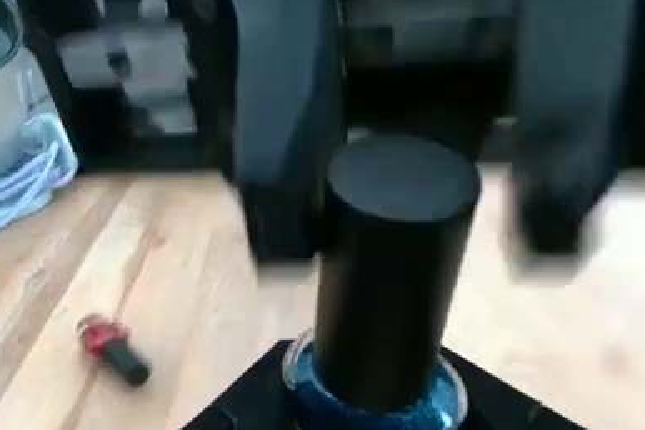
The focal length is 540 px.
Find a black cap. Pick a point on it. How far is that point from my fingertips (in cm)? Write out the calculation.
Where the fingertips would meet: pixel (353, 360), depth ≈ 10.9 cm
Black cap: pixel (404, 182), depth ≈ 6.4 cm
Forward = object depth - fingertip depth = 6.4 - 10.9 = -4.5 cm
Right of the fingertips ≈ 0.2 cm
Down from the fingertips ≈ -2.9 cm
Total distance = √(forward² + right² + down²) = √((-4.5)² + 0.2² + (-2.9)²) = 5.4 cm
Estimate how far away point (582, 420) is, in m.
0.274
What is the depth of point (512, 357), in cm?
31.7
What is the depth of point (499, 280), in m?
0.390
